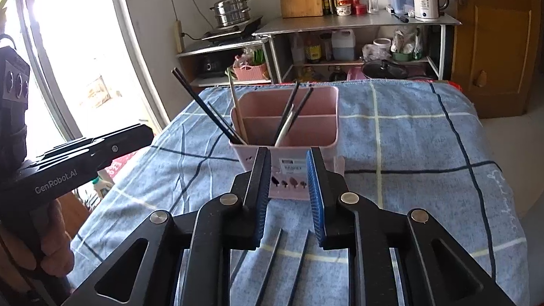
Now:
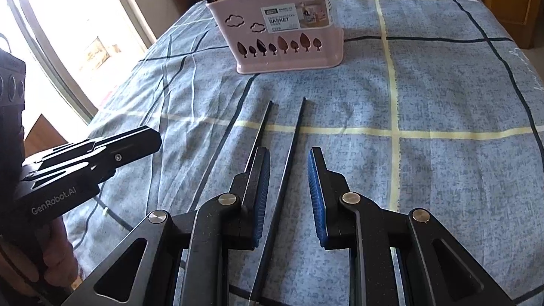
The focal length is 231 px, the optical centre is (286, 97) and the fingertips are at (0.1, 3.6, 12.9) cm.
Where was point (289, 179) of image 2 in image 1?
[295, 292]
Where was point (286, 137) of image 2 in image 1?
[294, 261]
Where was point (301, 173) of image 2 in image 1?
[304, 288]
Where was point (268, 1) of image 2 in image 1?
[286, 154]
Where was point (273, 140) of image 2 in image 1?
[283, 262]
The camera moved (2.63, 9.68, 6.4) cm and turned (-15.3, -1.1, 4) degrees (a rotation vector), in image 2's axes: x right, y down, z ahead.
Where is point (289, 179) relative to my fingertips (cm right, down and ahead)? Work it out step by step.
Same point in image 1: (295, 292)
Lens distortion: too large to triangulate
Depth by eye ~ 18.4 cm
Right of the camera ~ 0.2 cm
Down from the camera ~ 6.9 cm
Offset = (right, down, depth) - fingertips = (0.2, 6.9, 18.4) - (0.1, 3.6, 12.9) = (0.1, 3.3, 5.5) cm
Between the fingers? no
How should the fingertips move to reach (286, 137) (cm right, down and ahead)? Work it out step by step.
Same point in image 1: (294, 261)
Lens distortion: too large to triangulate
Depth by eye ~ 21.6 cm
Right of the camera = (x - centre x) * depth / focal length = (286 - 286) * 21.6 / 231 = 0.0 cm
Down from the camera = (y - centre y) * depth / focal length = (137 - 97) * 21.6 / 231 = 3.7 cm
Offset = (right, down, depth) - fingertips = (0.0, 3.7, 21.6) - (0.1, 3.6, 12.9) = (-0.1, 0.1, 8.7) cm
Between the fingers? no
